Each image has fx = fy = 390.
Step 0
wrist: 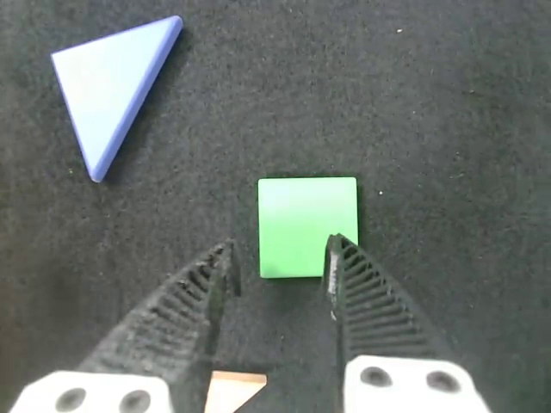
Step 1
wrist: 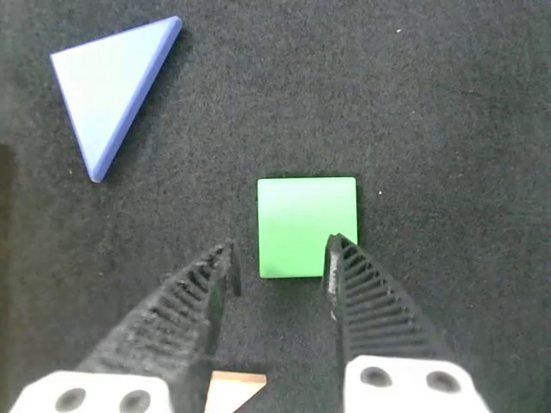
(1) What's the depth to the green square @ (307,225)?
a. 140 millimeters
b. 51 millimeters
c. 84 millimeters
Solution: a
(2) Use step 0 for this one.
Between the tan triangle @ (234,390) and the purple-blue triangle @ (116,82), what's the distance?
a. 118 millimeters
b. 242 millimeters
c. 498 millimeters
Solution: a
